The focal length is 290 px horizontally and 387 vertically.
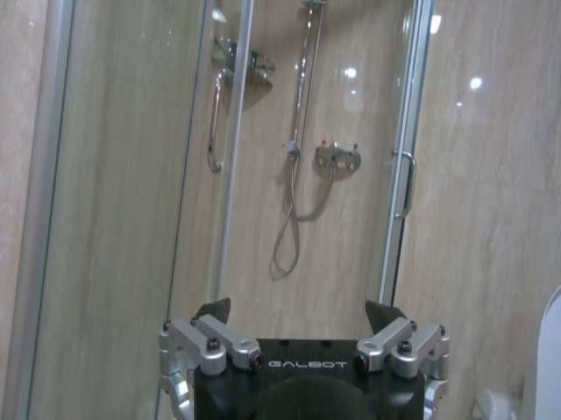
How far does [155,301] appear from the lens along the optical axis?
60.0 centimetres

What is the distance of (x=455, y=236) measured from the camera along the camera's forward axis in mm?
1147

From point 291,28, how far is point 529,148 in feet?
3.36

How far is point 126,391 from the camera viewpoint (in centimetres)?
61.8

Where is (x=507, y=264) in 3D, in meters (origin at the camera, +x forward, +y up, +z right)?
(1.104, -0.149, 0.873)

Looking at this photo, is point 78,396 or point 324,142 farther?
point 324,142

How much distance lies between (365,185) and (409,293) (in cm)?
38.0

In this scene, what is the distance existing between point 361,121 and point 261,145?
0.45 meters

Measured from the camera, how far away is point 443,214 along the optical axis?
1.16 meters

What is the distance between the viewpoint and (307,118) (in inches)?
49.63

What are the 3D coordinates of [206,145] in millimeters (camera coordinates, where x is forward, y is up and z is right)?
(634, 113, -172)

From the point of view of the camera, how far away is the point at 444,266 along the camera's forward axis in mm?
1149

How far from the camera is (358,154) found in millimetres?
1207

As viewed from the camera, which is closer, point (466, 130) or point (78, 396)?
point (78, 396)

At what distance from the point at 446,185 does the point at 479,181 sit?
0.12 metres

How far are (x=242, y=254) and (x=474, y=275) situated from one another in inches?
37.82

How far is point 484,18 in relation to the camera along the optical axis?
44.71 inches

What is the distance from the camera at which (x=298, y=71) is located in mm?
1276

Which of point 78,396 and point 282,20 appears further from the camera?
point 282,20

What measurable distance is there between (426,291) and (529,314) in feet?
1.20

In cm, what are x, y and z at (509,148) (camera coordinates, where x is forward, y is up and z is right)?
(112.0, 19.4, 89.2)
